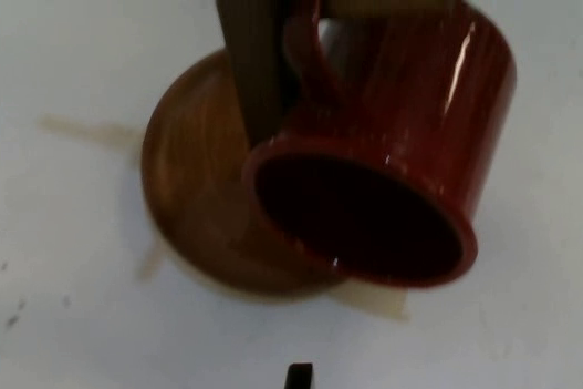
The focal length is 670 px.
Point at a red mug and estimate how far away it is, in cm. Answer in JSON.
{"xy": [405, 113], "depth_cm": 24.2}
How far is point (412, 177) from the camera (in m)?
0.24
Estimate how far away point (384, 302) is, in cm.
35.1
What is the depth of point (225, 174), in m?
0.37
